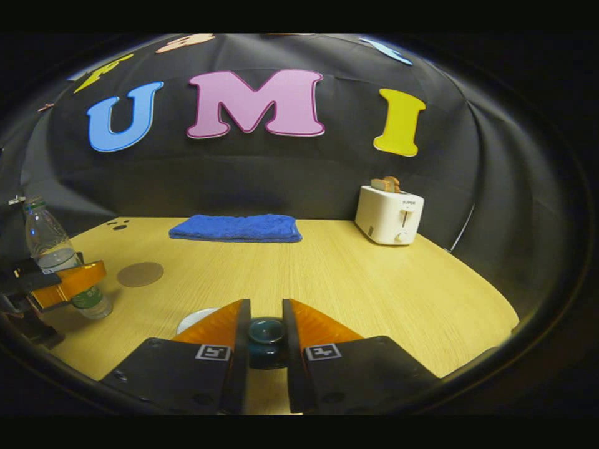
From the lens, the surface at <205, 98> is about 45 cm away.
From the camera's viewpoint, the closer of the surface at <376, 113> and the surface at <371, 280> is the surface at <371, 280>.
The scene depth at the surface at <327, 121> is 54 cm.
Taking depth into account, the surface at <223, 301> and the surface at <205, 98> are 63 cm apart.
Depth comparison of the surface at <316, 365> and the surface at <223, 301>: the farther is the surface at <223, 301>.
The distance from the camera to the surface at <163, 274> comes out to 32 cm.
